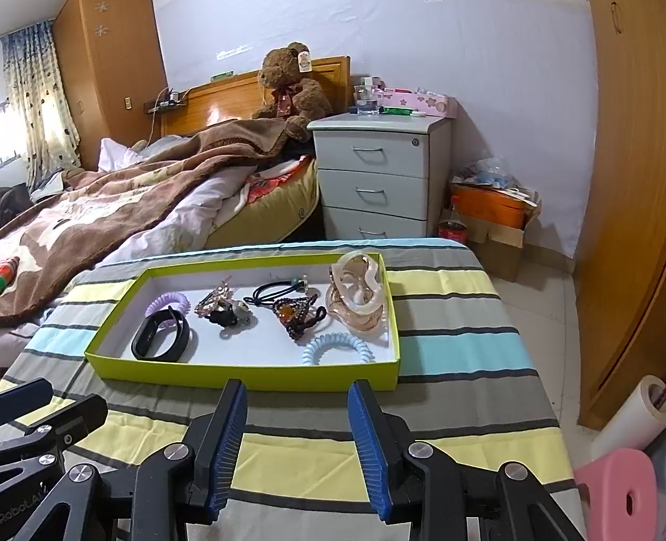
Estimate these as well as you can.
How far would I have to move to get from the surface at (77, 234) to the surface at (344, 320) in a straight line?
A) 421 mm
B) 1544 mm
C) 220 mm
D) 806 mm
D

Work out how far the surface at (326, 109) is from the camera's viewpoint.
A) 2202 mm
B) 1197 mm
B

For the log: distance between the surface at (447, 201) and the surface at (326, 109)?
A) 1264 mm
B) 588 mm
B

What's the depth of the surface at (47, 252) in this frame?
A) 1037 mm
B) 685 mm
B

